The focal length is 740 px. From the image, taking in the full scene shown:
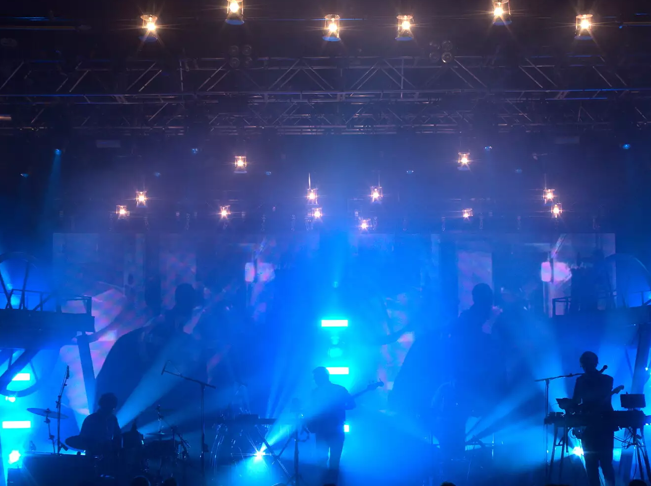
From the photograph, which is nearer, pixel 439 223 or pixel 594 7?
pixel 594 7

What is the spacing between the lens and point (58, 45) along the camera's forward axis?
12.1 meters

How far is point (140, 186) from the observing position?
1803cm

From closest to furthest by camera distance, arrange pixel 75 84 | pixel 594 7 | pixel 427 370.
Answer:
pixel 594 7 < pixel 75 84 < pixel 427 370

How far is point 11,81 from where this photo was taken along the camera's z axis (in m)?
13.9

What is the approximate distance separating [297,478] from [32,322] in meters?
5.29

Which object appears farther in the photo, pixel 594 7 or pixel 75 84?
pixel 75 84

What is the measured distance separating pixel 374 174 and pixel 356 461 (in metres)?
6.80

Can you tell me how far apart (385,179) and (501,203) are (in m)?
2.96

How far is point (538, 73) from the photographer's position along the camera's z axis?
14704mm

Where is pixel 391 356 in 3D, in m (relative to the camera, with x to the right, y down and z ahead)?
(1.62, 2.77, 18.08)

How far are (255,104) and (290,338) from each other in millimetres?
5625

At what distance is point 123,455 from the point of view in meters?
10.5

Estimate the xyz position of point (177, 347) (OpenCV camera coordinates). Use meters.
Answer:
(-3.47, 2.45, 17.17)

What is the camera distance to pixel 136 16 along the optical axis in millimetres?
11124

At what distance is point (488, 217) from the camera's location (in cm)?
1839

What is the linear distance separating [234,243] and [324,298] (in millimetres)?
2630

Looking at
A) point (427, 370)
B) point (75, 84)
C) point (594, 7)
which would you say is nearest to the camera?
point (594, 7)

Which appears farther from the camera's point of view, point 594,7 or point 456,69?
point 456,69

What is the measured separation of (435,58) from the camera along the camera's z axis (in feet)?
40.4

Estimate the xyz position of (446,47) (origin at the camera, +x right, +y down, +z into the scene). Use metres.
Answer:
(1.97, -3.19, 12.04)

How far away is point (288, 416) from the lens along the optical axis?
625 inches

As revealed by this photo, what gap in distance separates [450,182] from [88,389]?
972cm
